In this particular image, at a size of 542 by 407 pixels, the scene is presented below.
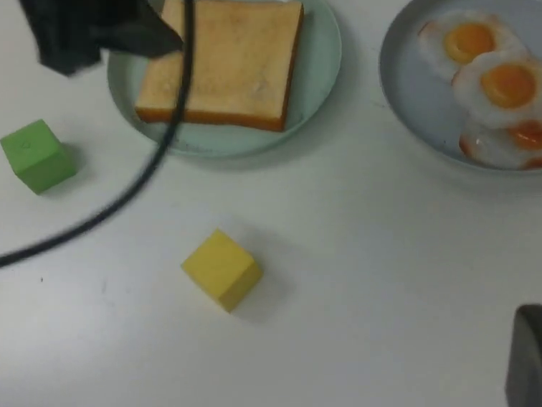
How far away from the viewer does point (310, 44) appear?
528 mm

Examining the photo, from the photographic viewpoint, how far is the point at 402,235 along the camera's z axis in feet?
1.471

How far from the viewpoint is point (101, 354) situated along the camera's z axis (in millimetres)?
440

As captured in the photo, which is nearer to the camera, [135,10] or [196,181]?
[135,10]

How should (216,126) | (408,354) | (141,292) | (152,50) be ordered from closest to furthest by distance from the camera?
(152,50) < (408,354) < (141,292) < (216,126)

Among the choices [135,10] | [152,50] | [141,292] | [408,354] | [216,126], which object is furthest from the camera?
[216,126]

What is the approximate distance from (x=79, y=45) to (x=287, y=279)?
0.679 ft

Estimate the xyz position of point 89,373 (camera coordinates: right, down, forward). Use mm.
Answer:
(-118, 111, 436)

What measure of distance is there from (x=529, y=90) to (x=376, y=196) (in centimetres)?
13.6

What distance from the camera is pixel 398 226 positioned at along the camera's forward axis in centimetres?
45.2

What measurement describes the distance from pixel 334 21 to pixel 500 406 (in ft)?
1.017

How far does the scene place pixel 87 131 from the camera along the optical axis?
52.3 cm

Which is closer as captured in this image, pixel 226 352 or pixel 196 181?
pixel 226 352

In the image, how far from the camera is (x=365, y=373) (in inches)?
16.18

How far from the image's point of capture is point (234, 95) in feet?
1.618

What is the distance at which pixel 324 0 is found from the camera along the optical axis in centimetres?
52.8

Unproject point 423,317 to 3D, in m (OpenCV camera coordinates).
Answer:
(0.100, 0.075, 0.422)

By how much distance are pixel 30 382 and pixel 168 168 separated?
0.573 feet

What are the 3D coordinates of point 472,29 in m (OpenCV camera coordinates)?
(0.159, -0.137, 0.506)

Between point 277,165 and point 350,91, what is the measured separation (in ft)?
0.281

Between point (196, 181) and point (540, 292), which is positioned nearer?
point (540, 292)

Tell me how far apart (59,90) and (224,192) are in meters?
0.175

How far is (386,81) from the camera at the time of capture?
1.615ft
